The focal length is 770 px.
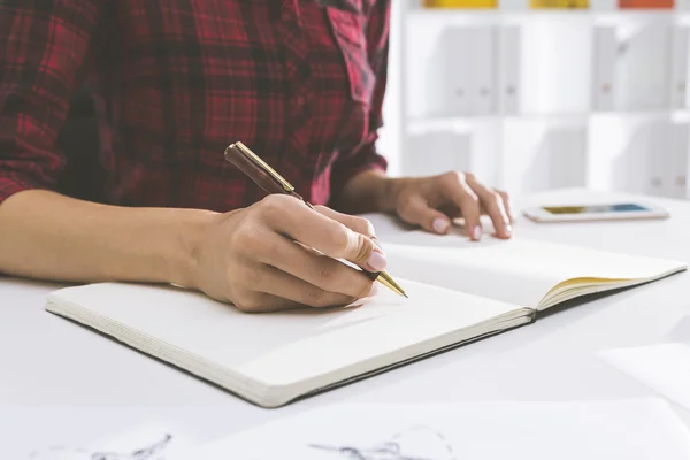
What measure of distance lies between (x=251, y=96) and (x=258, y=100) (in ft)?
0.04

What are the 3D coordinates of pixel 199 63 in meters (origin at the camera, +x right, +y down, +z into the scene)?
(-0.18, -0.21, 0.97)

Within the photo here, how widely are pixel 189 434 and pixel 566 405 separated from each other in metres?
0.22

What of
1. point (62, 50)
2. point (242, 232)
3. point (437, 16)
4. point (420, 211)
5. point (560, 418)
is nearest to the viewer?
point (560, 418)

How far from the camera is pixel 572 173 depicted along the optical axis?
115 inches

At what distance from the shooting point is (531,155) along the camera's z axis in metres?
2.87

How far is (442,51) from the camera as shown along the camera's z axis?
107 inches

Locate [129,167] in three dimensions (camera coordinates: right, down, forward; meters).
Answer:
(-0.29, -0.08, 1.04)

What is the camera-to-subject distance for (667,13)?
114 inches

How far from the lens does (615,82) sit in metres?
2.87

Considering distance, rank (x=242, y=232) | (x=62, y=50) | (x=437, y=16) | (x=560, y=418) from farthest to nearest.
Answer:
(x=437, y=16)
(x=62, y=50)
(x=242, y=232)
(x=560, y=418)

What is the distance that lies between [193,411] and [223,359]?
5 cm

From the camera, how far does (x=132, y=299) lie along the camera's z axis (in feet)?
2.10

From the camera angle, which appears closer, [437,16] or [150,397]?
[150,397]

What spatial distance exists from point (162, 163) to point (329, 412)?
643 millimetres

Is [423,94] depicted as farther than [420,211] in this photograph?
Yes

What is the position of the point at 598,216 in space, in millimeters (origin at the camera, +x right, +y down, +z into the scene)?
(348, -18, 1059)

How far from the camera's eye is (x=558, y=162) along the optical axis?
9.53 feet

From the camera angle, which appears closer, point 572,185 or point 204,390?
point 204,390

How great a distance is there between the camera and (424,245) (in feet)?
2.92

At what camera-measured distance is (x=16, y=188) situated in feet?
2.57

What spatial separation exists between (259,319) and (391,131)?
7.17ft

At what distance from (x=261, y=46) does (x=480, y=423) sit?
2.30ft
